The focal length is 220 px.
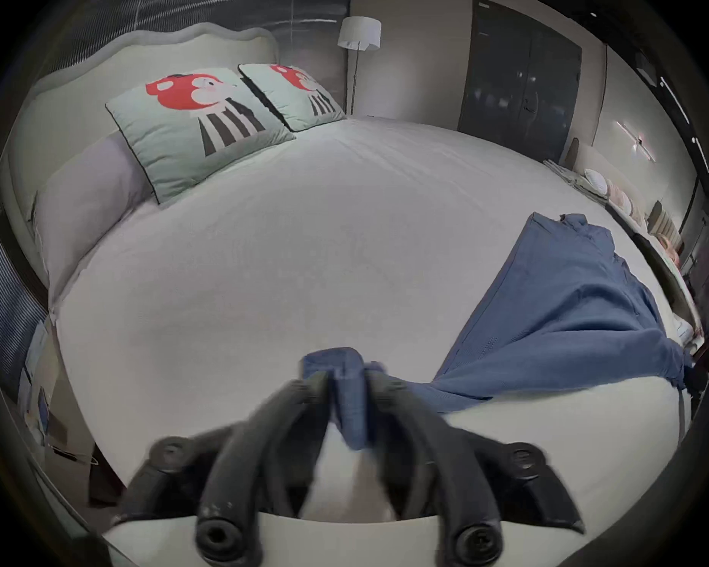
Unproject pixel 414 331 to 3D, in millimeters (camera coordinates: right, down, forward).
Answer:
(43, 34, 147)

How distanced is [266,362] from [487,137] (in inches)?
117.85

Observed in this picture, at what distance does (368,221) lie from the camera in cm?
23.1

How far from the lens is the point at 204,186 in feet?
1.021

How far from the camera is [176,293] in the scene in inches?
6.20

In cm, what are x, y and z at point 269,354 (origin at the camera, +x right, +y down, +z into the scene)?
(-5.6, 4.7, 13.0)

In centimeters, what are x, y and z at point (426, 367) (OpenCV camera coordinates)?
(4.7, 5.5, 12.9)

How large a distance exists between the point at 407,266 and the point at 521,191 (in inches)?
16.25

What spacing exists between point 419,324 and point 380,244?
9.0 cm

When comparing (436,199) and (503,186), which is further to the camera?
(503,186)

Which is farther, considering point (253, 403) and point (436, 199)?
point (436, 199)

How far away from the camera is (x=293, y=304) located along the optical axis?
158 millimetres

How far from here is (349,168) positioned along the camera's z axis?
13.41 inches

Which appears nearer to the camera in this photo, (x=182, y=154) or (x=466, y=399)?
(x=466, y=399)

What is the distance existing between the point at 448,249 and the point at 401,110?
106.15 inches

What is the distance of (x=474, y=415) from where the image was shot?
4.35 inches

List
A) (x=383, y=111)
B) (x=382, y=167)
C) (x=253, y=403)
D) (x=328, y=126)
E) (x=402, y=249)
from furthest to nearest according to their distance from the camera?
(x=383, y=111), (x=328, y=126), (x=382, y=167), (x=402, y=249), (x=253, y=403)

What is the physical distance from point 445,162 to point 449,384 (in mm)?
463

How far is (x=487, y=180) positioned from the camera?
1.181ft

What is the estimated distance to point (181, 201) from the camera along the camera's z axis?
28.0 centimetres

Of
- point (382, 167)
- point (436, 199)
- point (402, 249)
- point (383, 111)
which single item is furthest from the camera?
point (383, 111)

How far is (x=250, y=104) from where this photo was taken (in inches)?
14.79

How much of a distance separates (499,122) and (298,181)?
111.26 inches
